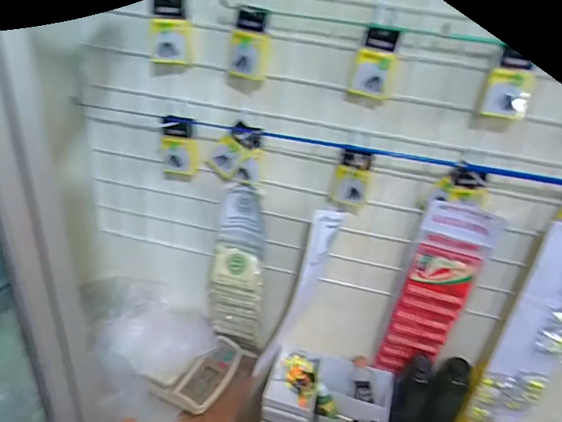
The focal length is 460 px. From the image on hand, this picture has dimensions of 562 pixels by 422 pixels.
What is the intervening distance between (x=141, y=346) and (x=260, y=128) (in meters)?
0.462

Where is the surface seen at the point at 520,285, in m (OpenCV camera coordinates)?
(0.392, 0.121, 0.748)

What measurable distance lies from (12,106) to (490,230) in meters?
0.648

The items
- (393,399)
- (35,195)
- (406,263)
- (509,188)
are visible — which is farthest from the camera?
(393,399)

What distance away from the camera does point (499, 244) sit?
0.717 metres

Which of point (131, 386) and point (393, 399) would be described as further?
point (393, 399)

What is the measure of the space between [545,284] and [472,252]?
0.125 m

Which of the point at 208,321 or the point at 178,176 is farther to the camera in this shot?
the point at 208,321

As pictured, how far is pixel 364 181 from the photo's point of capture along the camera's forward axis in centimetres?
70.8

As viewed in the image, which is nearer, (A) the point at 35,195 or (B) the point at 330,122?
(A) the point at 35,195

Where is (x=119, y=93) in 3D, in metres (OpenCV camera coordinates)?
(-0.261, -0.190, 0.737)

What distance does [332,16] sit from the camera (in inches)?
24.66

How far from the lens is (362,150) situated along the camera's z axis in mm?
674

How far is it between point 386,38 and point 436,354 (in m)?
0.549

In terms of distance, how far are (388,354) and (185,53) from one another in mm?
642

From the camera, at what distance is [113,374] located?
2.613 ft

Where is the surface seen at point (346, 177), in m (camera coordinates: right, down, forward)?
(0.101, -0.051, 0.705)

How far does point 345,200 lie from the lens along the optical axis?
73.7 cm

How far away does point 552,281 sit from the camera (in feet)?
2.352

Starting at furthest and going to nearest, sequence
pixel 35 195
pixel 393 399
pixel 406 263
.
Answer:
pixel 393 399
pixel 406 263
pixel 35 195

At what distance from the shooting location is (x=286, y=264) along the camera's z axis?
2.717ft

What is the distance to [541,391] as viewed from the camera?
0.792 m

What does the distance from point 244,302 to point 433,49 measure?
517mm
